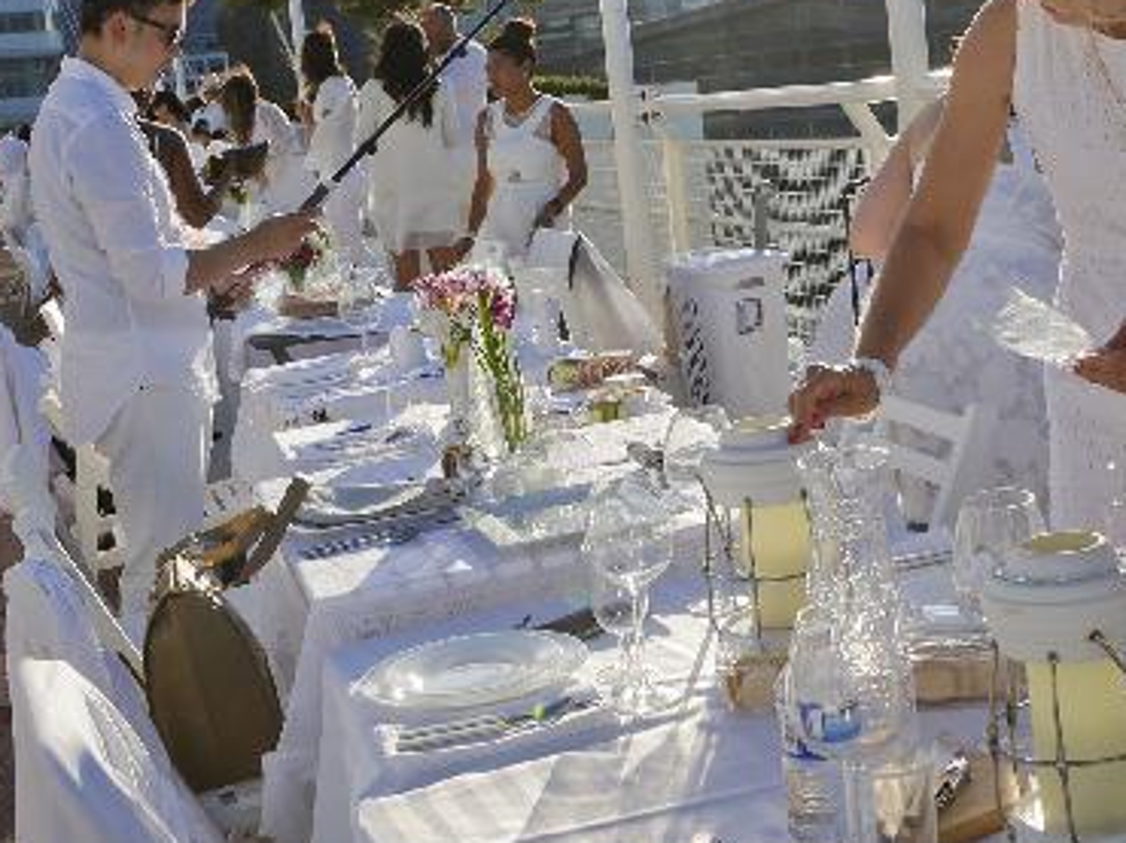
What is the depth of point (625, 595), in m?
2.129
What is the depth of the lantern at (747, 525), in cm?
206.2
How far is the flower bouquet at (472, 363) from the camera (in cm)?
352.1
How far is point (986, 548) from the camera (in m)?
1.800
